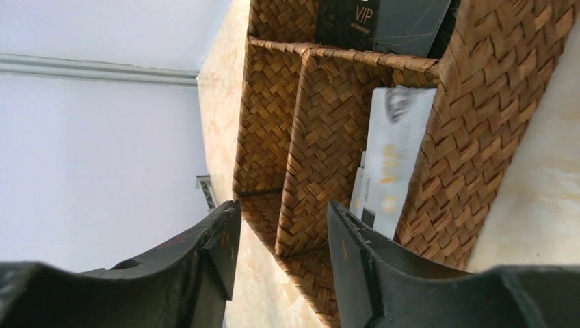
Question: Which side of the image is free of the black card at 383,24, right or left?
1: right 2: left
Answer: 2: left

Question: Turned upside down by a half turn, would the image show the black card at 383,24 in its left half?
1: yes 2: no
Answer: 1: yes

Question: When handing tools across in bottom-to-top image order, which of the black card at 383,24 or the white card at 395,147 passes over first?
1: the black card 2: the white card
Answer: 2: the white card

